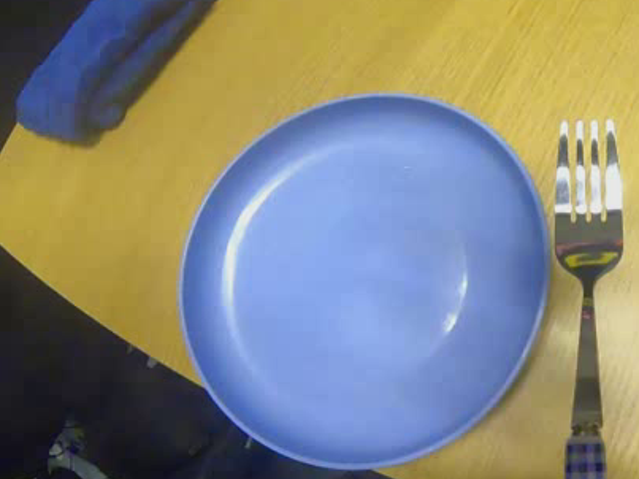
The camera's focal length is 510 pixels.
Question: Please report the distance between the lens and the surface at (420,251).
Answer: Approx. 26.5cm.

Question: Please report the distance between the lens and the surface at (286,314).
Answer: Approx. 28.9cm.

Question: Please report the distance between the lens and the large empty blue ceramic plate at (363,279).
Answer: Approx. 27.5cm.

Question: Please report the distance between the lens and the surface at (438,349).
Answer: Approx. 24.6cm.

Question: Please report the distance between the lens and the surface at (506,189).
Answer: Approx. 24.2cm.

